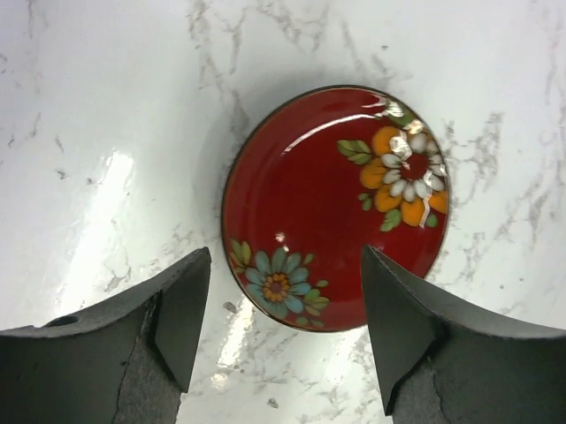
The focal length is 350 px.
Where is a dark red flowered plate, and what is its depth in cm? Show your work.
Pixel: (340, 171)
Opposite edges: (238, 283), (428, 130)
Apparent span = √((428 - 238)² + (283 - 130)²) = 244 px
Actual span ≈ 15.6 cm
Depth = focal length · actual span / apparent span = 350 · 15.6 / 244 = 22.4 cm
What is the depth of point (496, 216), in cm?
28.2
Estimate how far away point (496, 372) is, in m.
0.05
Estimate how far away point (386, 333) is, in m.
0.11
